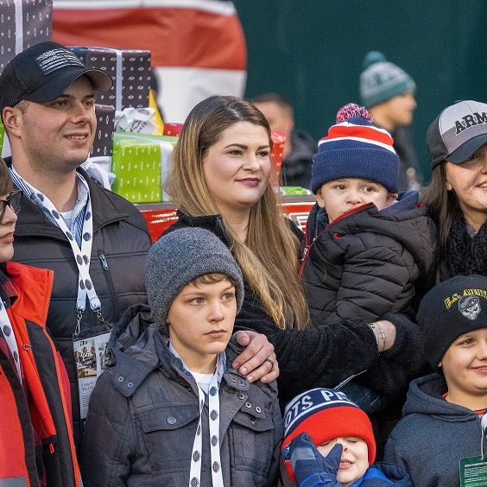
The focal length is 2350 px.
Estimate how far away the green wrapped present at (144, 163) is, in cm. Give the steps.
Edges: (139, 133), (139, 203)
Real size ≈ 26.2 cm
Size in pixels = 203 - 133 = 70 px
Distance from the camera = focal length * real size / size in pixels = 2350 * 26.2 / 70 = 879.6 cm
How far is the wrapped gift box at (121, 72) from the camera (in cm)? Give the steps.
Edges: (71, 50), (149, 50)
Real size ≈ 31.1 cm
Size in pixels = 149 - 71 = 78 px
Distance from the camera = focal length * real size / size in pixels = 2350 * 31.1 / 78 = 937.0 cm
